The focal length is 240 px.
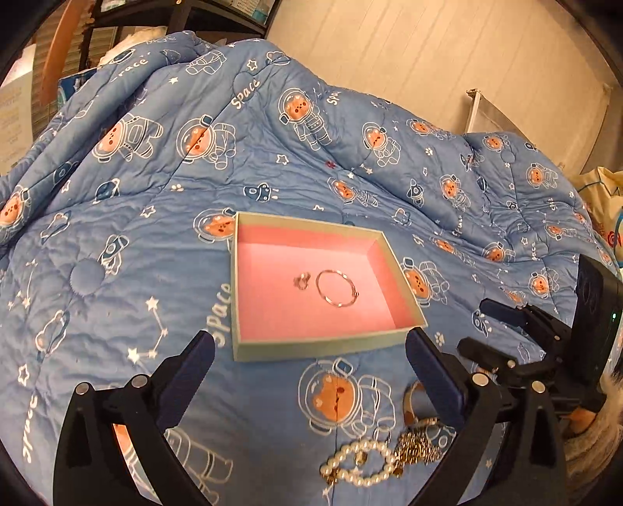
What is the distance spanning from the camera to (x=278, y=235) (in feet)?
0.946

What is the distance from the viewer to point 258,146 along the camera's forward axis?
1.262ft

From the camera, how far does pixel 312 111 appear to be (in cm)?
38.9

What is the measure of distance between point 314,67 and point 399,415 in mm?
1406

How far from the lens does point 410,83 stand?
3.026 ft

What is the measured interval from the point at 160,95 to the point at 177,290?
0.927ft

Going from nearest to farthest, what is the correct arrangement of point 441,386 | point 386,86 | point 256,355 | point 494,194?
point 441,386 → point 256,355 → point 494,194 → point 386,86

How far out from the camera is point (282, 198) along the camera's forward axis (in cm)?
38.8

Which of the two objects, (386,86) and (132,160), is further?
(386,86)

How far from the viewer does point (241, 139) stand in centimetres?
35.7

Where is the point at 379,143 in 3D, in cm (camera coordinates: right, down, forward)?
(14.9, -25.9, 46.0)

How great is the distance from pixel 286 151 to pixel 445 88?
1169mm

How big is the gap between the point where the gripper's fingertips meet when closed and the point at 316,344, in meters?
0.067

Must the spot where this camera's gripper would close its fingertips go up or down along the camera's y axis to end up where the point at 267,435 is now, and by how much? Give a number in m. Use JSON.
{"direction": "down", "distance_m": 0.104}

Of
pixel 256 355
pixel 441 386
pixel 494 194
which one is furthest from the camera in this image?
pixel 494 194

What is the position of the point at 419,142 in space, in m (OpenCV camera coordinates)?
(0.277, -0.306, 0.508)

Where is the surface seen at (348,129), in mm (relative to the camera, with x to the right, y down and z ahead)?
(79, -277, 438)

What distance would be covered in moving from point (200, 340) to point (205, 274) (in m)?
0.162

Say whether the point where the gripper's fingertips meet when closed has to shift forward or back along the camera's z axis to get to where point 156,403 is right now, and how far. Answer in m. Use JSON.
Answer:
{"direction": "back", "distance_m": 0.075}

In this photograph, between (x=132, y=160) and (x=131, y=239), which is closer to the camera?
(x=131, y=239)

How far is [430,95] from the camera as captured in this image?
94.3cm

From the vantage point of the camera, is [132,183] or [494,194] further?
[494,194]

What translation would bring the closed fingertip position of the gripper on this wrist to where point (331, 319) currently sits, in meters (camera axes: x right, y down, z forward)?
(0.023, 0.028, 0.128)

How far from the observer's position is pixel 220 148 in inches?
13.15

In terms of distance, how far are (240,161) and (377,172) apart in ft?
0.951

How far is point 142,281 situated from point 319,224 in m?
0.212

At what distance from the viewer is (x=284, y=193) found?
0.395 m
